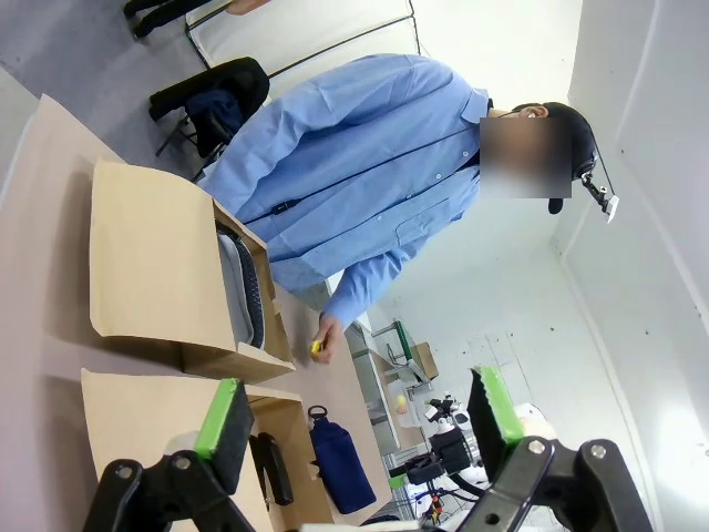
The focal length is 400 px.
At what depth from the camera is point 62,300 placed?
324 mm

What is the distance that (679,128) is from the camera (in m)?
1.76

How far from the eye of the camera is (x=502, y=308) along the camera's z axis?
3.94 metres

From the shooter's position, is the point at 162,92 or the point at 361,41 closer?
the point at 162,92

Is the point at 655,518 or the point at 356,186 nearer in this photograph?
the point at 356,186

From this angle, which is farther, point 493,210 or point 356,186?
point 493,210

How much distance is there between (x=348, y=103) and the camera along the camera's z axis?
70.0 cm

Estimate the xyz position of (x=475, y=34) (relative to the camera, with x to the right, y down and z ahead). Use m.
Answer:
(0.905, -1.763, 2.540)

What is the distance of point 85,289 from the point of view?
0.36 m

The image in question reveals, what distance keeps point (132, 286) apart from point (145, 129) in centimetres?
185.9

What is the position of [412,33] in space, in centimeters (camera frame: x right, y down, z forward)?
(44.0, -179.1, 264.2)

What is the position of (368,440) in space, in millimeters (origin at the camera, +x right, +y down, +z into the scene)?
(42, 497, 1117)

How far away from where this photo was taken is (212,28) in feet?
8.04

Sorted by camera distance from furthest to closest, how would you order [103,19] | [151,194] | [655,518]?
[655,518]
[103,19]
[151,194]

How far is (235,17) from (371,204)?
2.47 metres

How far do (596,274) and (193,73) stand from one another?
12.897 ft

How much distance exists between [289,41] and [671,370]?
388.3cm

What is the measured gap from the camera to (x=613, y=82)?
2285mm

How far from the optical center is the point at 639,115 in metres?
2.13

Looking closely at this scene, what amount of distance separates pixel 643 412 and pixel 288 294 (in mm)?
3567

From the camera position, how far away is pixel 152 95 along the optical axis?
6.321 ft

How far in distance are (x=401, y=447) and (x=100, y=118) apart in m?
2.24

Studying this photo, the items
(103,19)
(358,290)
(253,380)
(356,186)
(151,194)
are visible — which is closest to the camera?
(151,194)
